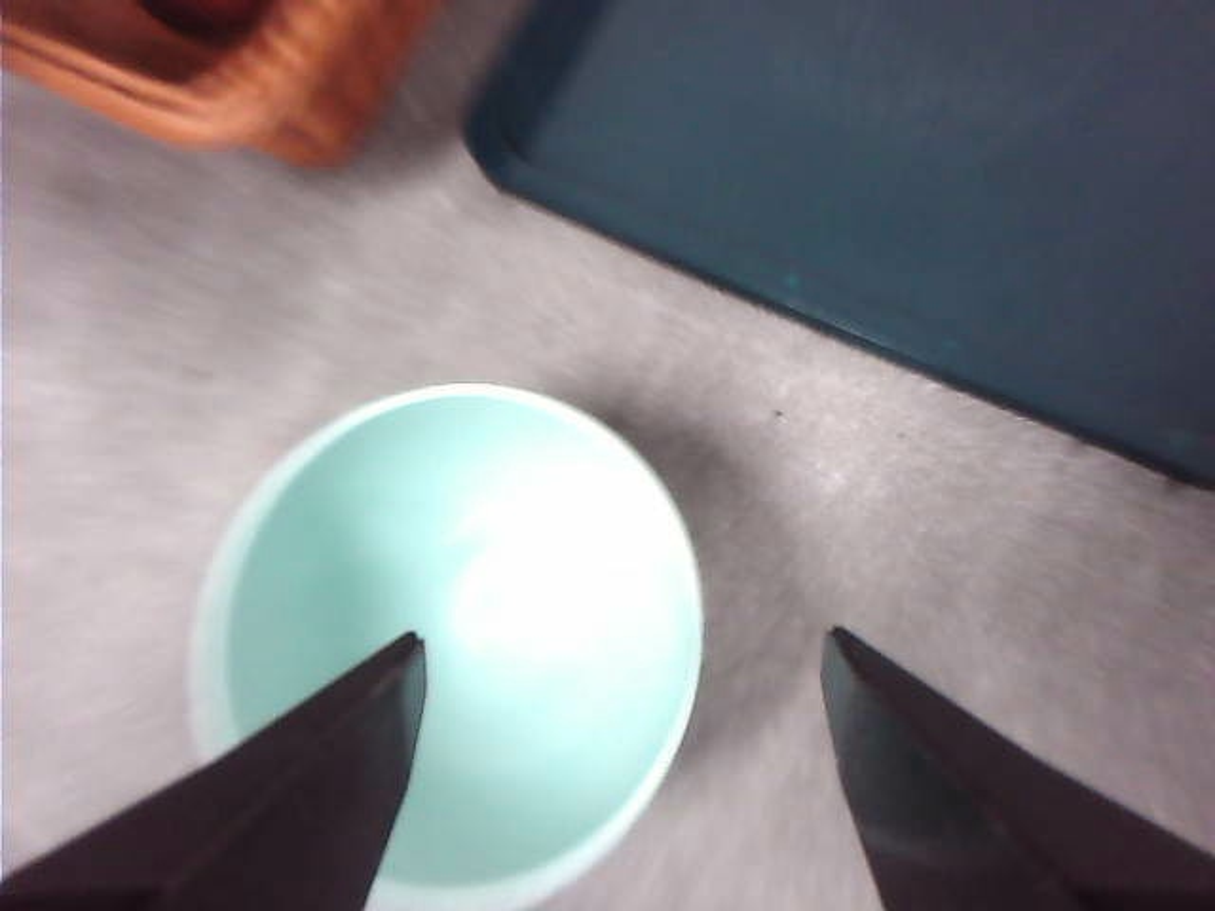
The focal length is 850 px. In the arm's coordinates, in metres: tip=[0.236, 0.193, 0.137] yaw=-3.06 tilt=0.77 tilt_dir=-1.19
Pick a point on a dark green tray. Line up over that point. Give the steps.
Dark green tray: pixel (969, 188)
Where the gripper would land: (700, 692)
Gap right in the picture ≈ 0.073 m
Gap up in the picture ≈ 0.147 m
Picture right, in the arm's axes = (cos(yaw), sin(yaw)) = (cos(-3.06), sin(-3.06)) = (-0.997, -0.082)
Picture up, in the arm's axes = (-sin(yaw), cos(yaw)) = (0.082, -0.997)
Move = gap right × picture right + gap up × picture up = 0.073 × (-0.997, -0.082) + 0.147 × (0.082, -0.997) = (-0.061, -0.153) m
New position = tip + move = (0.236, 0.193) + (-0.061, -0.153) = (0.175, 0.040) m
Distance to move = √((-0.061)² + (-0.153)²) = 0.165 m
Lined up to begin with (within 0.02 m)? 0.165 ≥ 0.02, so no
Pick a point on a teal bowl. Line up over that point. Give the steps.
Teal bowl: pixel (475, 517)
Where the gripper would land: (700, 692)
Gap right in the picture ≈ -0.076 m
Gap up in the picture ≈ 0.054 m
Picture right, in the arm's axes = (cos(yaw), sin(yaw)) = (cos(-3.06), sin(-3.06)) = (-0.997, -0.082)
Picture up, in the arm's axes = (-sin(yaw), cos(yaw)) = (0.082, -0.997)
Move = gap right × picture right + gap up × picture up = -0.076 × (-0.997, -0.082) + 0.054 × (0.082, -0.997) = (0.080, -0.048) m
New position = tip + move = (0.236, 0.193) + (0.080, -0.048) = (0.316, 0.145) m
Distance to move = √(0.080² + (-0.048)²) = 0.093 m
Lined up to begin with (within 0.02 m)? 0.093 ≥ 0.02, so no
